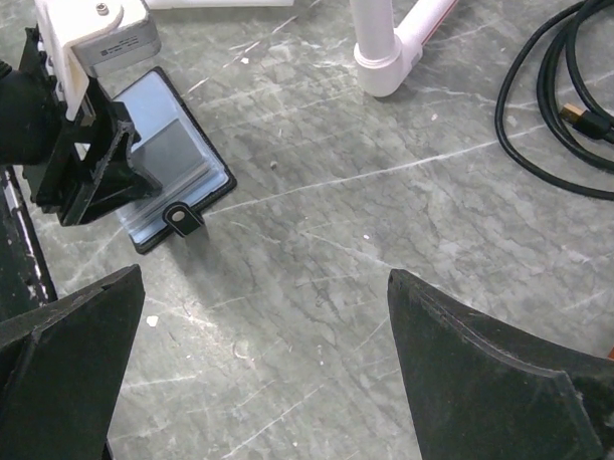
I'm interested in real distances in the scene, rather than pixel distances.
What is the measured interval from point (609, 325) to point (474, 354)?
249 millimetres

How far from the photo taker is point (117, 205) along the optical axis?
322mm

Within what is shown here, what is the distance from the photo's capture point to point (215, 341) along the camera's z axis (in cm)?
32.9

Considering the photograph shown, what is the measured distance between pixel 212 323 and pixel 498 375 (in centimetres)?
28.2

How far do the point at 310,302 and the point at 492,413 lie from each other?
0.807 ft

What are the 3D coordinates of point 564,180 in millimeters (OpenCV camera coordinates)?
(174, -34, 305)

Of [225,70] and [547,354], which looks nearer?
[547,354]

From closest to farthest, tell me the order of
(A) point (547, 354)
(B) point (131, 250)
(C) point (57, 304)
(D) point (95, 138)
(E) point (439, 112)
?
1. (A) point (547, 354)
2. (C) point (57, 304)
3. (D) point (95, 138)
4. (E) point (439, 112)
5. (B) point (131, 250)

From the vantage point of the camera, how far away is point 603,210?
11.72 inches

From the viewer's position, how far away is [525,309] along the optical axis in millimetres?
291

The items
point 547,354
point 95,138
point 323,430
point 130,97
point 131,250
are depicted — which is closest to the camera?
point 547,354

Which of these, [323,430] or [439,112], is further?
[439,112]

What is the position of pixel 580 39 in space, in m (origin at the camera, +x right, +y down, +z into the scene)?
(0.202, -0.142, 0.333)

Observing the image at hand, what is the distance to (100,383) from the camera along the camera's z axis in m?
0.11

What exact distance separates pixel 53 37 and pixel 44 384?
0.18 metres

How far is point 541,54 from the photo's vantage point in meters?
0.34

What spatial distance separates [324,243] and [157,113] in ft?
0.65

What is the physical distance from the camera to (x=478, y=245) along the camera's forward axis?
308 mm

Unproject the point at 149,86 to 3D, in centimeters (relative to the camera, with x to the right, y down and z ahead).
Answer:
(-14.7, -13.3, 39.5)

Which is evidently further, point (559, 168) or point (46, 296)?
point (46, 296)

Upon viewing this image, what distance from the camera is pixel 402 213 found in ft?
1.07

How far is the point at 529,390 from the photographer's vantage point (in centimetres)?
6.7

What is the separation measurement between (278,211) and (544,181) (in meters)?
0.19
